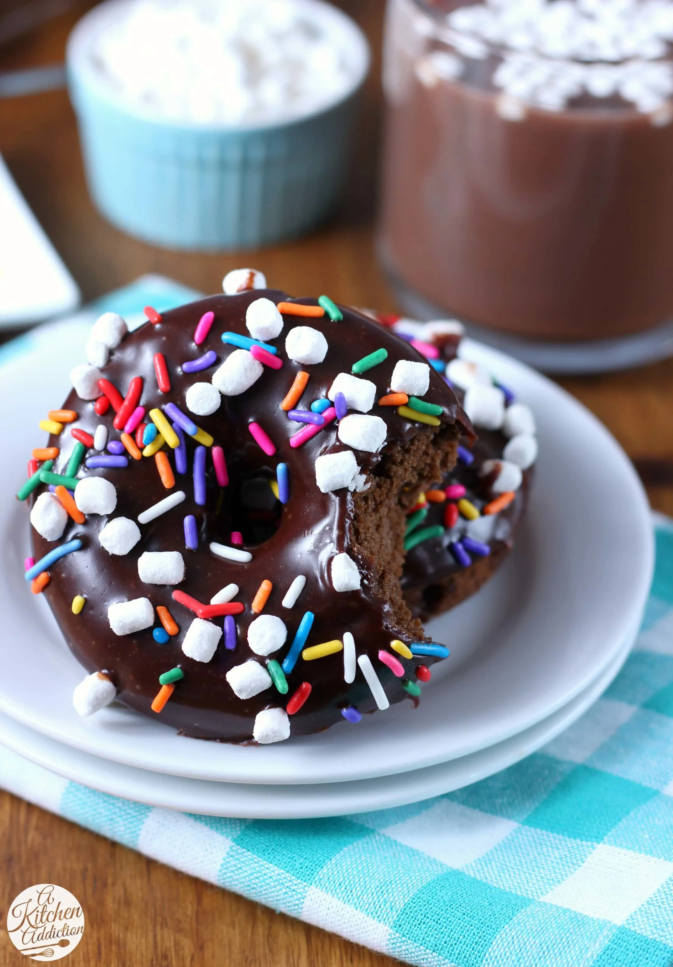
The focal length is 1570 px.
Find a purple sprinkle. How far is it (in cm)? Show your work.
Pixel: (200, 476)
Endpoints: (200, 447), (200, 506)
Size in pixels = 506 - 447 = 59 px
True size ~ 1.0 cm
Distance from the camera = focal length * true size / size in pixels = 1570 * 1.0 / 59 = 26.6 cm
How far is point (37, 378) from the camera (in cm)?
33.4
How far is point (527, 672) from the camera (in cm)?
28.3
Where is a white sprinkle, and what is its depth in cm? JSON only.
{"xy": [373, 682], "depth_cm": 25.8}
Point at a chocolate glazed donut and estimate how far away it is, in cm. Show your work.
Pixel: (261, 529)
Endpoints: (188, 734), (327, 316)
Size in pixels = sqrt((327 - 188)**2 + (734 - 316)**2) = 441 px
True size ~ 7.4 cm
Distance from the camera = focal length * true size / size in pixels = 1570 * 7.4 / 441 = 26.3 cm
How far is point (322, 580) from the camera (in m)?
0.257
